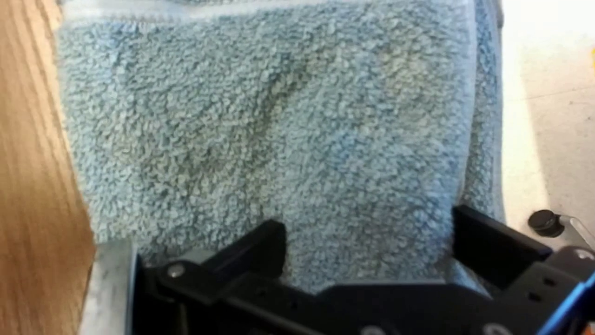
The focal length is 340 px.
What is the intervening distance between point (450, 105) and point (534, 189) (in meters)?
1.01

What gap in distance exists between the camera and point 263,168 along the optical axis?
14.5 cm

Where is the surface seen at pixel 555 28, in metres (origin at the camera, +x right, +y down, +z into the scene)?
(0.701, -0.385, 0.934)

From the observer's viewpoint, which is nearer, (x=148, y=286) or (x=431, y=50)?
(x=148, y=286)

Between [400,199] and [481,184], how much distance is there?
42mm

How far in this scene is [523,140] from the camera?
3.098 feet

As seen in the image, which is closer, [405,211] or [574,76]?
[405,211]

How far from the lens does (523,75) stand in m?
0.94

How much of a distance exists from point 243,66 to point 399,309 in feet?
0.34

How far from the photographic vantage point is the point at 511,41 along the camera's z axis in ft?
3.06

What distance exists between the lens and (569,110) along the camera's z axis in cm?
94.9

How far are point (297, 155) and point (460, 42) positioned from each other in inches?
3.18

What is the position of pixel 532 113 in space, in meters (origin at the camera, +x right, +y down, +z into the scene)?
(0.645, -0.154, 0.942)

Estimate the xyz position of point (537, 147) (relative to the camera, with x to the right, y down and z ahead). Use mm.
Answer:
(662, -60, 947)

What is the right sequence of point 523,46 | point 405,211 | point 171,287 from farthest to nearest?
point 523,46, point 405,211, point 171,287

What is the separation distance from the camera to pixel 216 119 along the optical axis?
13.7 cm

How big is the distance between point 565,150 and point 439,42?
41.88 inches

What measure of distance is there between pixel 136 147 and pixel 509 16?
3.596 ft

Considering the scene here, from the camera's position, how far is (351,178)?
135mm

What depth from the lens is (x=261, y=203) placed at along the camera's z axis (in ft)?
0.47

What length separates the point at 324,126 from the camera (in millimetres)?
138

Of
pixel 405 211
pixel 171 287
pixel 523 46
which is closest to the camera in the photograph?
pixel 171 287

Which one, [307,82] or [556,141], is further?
[556,141]
